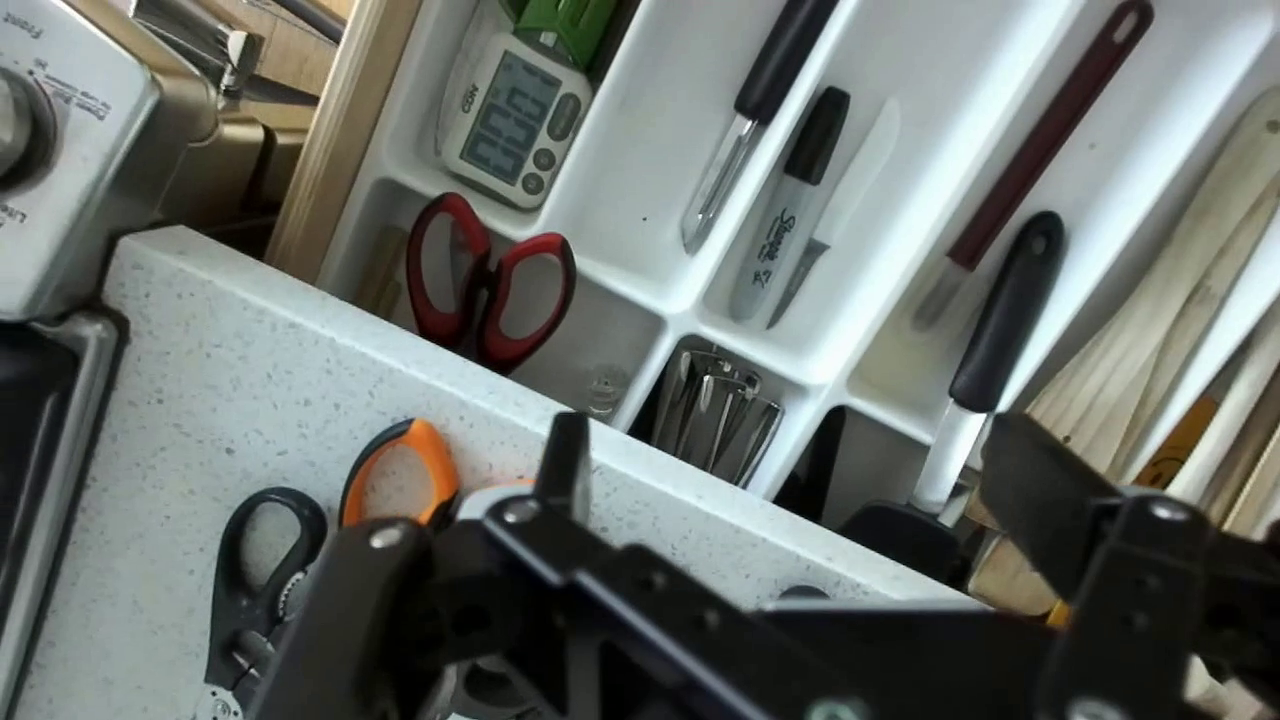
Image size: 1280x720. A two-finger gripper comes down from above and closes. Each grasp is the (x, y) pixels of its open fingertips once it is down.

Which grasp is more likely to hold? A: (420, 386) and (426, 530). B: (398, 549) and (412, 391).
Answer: A

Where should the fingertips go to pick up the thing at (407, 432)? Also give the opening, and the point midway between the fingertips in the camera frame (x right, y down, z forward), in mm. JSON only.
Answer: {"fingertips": [[317, 476], [493, 470]], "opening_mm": 75, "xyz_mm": [-101, 47, 309]}

